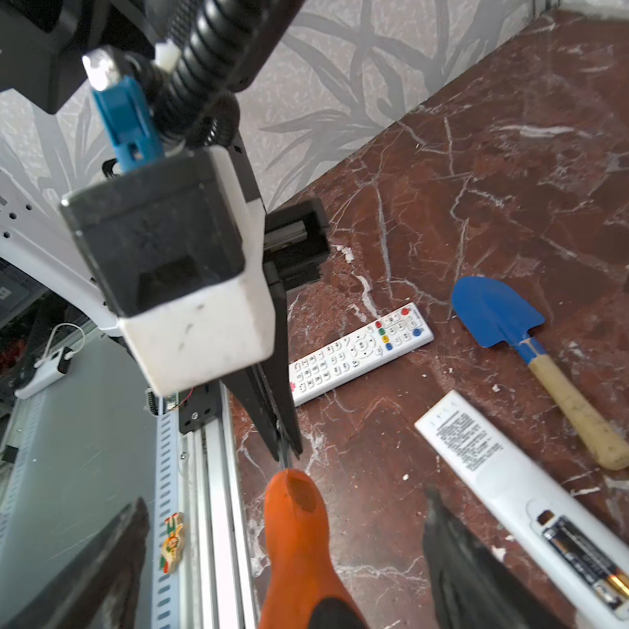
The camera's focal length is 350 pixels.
If you stuck a marker halfway between the orange handle and the toy shovel, which side of the marker would the toy shovel be on, right or left? right
If the items were numbered upward starting from the bottom of the picture, which of the toy shovel or the orange handle gets the larger number? the toy shovel
Starting at the toy shovel in the picture, which horizontal direction leads away from the orange handle, right or left? right
In a y-up frame laid over the photo, is the y component of the offset vector from the orange handle toward the toy shovel negative or positive? positive
